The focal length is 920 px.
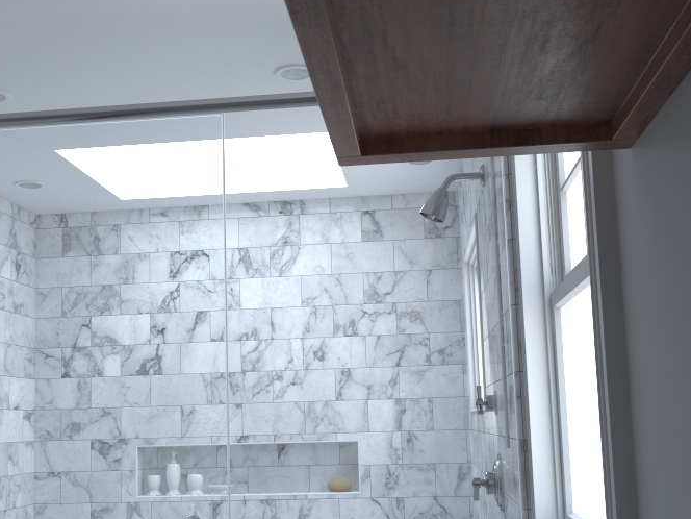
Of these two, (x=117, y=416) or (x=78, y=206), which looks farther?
(x=78, y=206)

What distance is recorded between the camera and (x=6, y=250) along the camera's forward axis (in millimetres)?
6982

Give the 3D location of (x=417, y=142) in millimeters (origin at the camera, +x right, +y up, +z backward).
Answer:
(87, 141, -1130)

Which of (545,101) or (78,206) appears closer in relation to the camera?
(545,101)

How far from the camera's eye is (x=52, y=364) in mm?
6715

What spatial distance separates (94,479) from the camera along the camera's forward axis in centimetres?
618

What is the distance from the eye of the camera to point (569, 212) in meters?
3.97

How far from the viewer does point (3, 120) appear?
2470 mm

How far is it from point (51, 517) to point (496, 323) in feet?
10.6

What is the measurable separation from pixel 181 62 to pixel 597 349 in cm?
207

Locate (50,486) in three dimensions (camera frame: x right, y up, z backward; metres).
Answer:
(-2.02, -1.55, -6.19)

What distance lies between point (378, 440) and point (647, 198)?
220 inches

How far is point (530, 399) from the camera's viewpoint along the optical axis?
6.91ft

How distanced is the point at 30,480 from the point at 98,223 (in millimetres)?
2188

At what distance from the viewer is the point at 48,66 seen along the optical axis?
2.96 meters

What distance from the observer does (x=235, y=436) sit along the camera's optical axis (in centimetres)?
637

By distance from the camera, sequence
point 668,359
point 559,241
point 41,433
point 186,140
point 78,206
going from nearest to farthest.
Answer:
point 668,359
point 559,241
point 41,433
point 186,140
point 78,206

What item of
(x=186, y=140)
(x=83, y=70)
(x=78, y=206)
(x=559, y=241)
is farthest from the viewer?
(x=78, y=206)

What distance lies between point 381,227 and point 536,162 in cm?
535

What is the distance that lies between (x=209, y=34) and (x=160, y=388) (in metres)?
4.21

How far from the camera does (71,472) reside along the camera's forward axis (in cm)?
622

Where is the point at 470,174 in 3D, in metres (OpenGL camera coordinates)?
(0.86, 0.58, -6.41)

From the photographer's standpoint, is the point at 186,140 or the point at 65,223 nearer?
the point at 186,140
